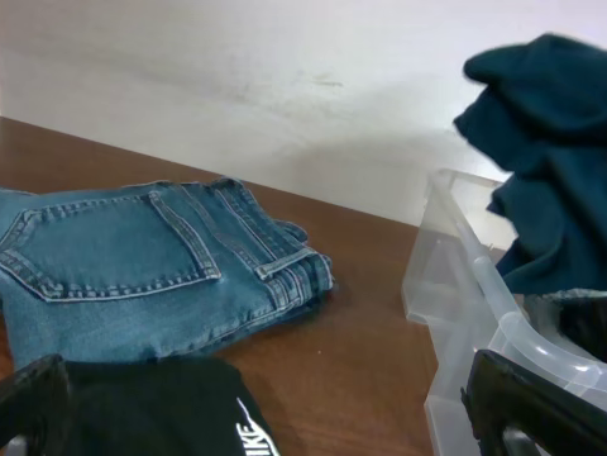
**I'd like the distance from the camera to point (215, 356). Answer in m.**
Somewhere near 0.321 m.

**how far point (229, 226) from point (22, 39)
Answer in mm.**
About 487 mm, straight-line.

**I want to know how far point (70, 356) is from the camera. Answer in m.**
That's 0.239 m.

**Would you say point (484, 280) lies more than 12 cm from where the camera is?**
Yep

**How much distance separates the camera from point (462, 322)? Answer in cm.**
It's about 31.1 cm away.

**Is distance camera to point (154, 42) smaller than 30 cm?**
Nope

